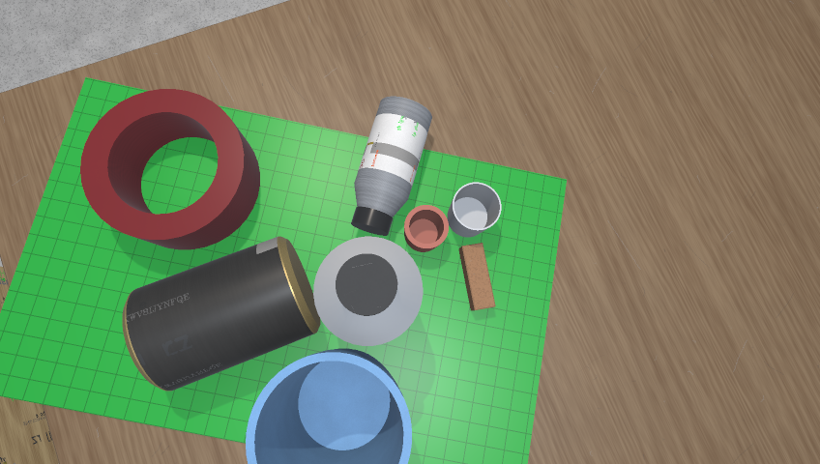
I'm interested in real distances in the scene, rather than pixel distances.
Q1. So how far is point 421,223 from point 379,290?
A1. ~17 centimetres

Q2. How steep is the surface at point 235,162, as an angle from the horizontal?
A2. ~0°

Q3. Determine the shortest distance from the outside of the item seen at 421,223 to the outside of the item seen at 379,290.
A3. ~2 centimetres

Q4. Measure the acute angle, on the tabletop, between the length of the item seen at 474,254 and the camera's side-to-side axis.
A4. ~80°

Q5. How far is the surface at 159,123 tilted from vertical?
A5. ~0°

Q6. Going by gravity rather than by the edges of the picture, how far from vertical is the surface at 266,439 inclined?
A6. ~1°

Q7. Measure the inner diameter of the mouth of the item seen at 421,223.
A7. ~3 centimetres

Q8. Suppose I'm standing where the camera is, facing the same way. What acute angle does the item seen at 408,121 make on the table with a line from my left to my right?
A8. ~74°

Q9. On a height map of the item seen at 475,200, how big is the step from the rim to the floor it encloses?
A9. ~3 centimetres

